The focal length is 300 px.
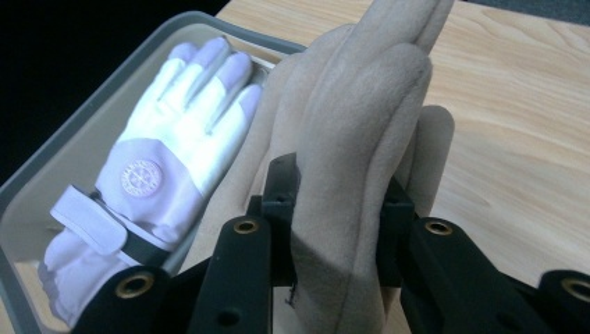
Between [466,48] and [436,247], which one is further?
[466,48]

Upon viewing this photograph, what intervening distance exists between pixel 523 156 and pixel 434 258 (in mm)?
226

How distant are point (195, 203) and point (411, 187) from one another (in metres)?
0.175

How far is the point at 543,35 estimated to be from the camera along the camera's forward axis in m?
0.273

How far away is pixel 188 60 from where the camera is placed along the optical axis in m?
0.269

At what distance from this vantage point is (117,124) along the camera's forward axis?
299 mm

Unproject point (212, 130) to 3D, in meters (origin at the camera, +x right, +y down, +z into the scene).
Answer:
(-0.065, -0.029, 0.240)

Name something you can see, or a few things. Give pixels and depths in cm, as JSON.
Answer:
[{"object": "white glove", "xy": [173, 139], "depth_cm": 24.0}, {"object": "bin", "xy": [56, 160], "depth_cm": 27.6}]

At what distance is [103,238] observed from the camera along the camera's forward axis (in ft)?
0.730

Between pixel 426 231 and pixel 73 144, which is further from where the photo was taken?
pixel 73 144

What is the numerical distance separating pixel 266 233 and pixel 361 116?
0.116 feet

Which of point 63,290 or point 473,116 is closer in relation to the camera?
point 63,290

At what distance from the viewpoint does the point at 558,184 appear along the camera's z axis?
8.52 inches

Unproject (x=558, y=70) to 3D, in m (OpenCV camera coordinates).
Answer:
(0.223, -0.081, 0.254)

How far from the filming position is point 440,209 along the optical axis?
0.760 ft

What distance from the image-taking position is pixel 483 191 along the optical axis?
0.751 ft

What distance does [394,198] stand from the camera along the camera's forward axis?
0.262ft

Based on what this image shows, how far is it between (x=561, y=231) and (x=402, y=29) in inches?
8.50
